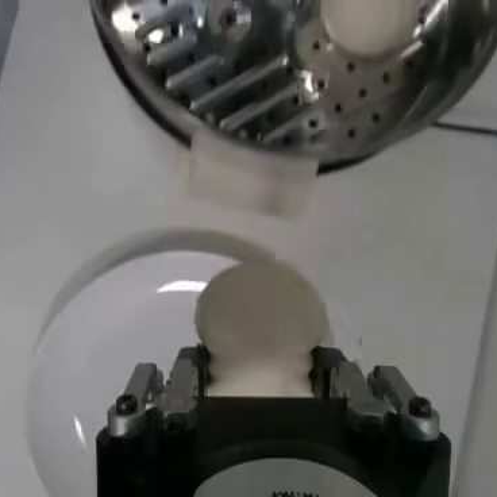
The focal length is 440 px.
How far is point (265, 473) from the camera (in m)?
0.12
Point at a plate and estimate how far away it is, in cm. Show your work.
Pixel: (112, 366)
Edge pixels: (36, 462), (177, 252)
Span in pixels = sqrt((177 - 36)^2 + (462 - 252)^2) = 253 px
Real span: about 24.7 cm
Depth = focal length * real span / span in pixels = 440 * 24.7 / 253 = 43.0 cm
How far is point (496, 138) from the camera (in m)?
0.53
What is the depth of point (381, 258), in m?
0.51
